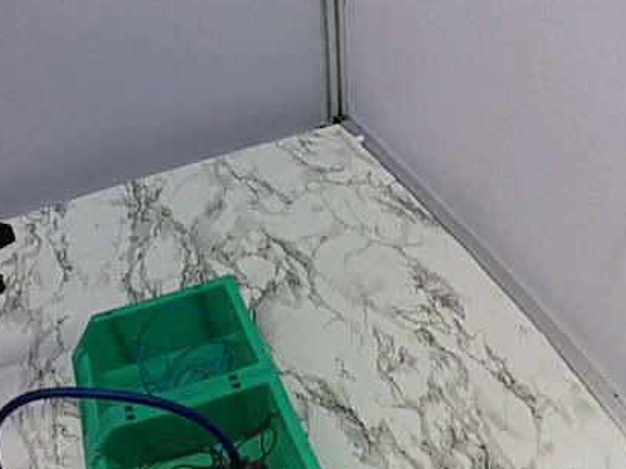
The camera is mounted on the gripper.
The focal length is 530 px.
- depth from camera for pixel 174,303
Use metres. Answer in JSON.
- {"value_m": 0.484}
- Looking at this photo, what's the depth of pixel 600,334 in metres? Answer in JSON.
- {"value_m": 0.486}
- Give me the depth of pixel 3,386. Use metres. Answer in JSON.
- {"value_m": 0.484}
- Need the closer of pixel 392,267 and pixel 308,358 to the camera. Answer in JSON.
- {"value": "pixel 308,358"}
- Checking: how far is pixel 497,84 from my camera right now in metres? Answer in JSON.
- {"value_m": 0.534}
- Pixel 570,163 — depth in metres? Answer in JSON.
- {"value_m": 0.469}
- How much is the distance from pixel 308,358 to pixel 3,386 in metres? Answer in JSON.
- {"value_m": 0.332}
